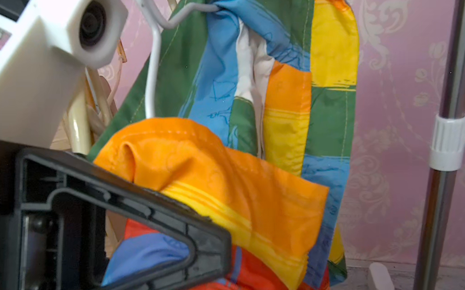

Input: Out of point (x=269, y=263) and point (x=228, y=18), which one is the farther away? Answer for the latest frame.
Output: Point (x=228, y=18).
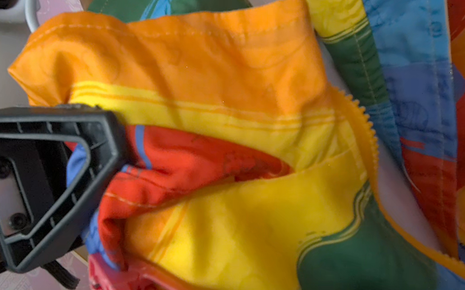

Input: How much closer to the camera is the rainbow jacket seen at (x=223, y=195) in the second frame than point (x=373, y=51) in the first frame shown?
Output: 45.2 centimeters.
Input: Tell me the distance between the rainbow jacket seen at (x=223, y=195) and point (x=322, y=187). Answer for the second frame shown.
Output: 3.5 centimeters.
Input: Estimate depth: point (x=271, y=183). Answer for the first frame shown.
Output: 14.6 centimeters.
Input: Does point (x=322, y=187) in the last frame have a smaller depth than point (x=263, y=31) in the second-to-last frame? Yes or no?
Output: Yes.
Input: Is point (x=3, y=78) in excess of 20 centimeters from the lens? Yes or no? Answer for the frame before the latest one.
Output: No.
